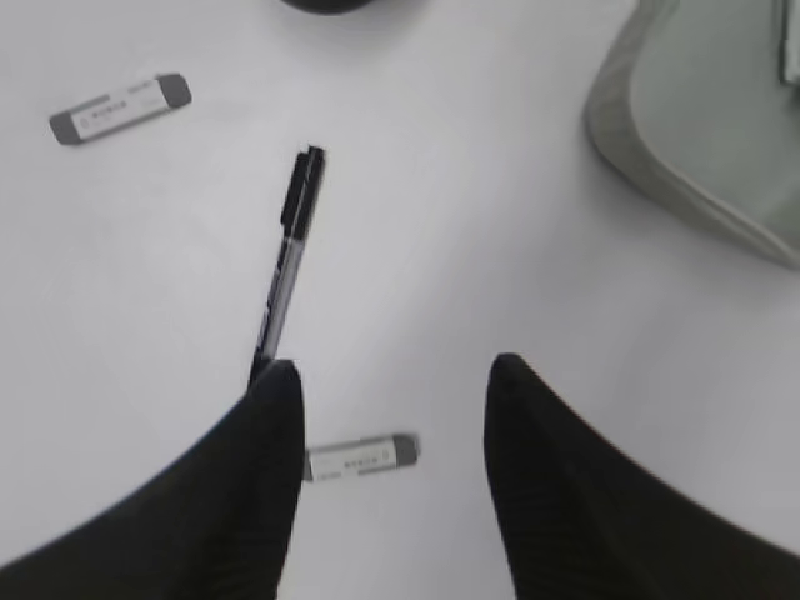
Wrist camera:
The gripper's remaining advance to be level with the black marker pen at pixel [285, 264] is 0.184 m.
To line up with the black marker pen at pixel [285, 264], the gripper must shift left.
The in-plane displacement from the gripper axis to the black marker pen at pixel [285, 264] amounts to 0.052 m to the left and 0.048 m down.
